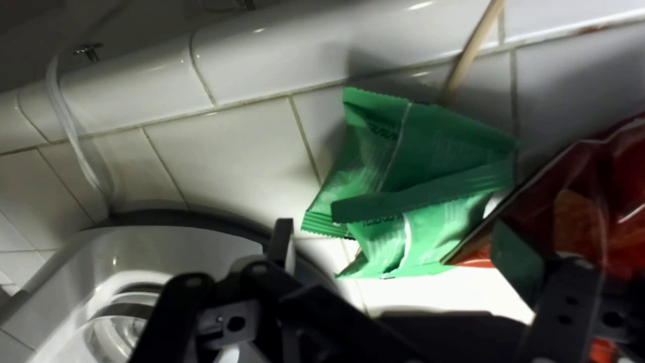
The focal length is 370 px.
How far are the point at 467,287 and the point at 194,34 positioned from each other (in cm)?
23.0

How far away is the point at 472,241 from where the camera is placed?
6.97 inches

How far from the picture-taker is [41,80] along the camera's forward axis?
257 millimetres

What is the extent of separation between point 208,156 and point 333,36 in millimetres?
117

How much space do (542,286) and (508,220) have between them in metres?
0.031

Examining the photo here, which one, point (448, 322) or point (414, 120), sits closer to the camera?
point (448, 322)

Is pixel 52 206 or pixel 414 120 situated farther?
pixel 52 206

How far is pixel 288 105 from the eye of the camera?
0.204 meters

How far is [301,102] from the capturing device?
201 millimetres

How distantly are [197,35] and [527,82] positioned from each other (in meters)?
0.168

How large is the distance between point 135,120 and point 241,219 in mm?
96

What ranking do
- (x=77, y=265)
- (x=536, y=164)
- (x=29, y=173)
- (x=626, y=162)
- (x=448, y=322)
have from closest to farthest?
(x=448, y=322)
(x=626, y=162)
(x=536, y=164)
(x=77, y=265)
(x=29, y=173)

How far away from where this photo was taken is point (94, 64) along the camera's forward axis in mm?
234

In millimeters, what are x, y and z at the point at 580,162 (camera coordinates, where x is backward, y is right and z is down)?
(-157, 108, -9)

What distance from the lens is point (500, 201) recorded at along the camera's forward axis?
177mm

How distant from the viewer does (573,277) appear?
107mm

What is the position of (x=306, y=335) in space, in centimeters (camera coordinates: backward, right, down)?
(-8.9, -0.5, 3.6)

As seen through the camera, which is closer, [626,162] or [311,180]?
[626,162]

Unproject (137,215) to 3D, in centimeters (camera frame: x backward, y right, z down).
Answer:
(-28.3, -14.4, 2.4)

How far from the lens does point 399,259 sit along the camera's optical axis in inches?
7.17

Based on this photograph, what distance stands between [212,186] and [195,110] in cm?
5.8

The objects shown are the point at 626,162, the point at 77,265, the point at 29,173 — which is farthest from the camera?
the point at 29,173

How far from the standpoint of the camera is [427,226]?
0.566 feet
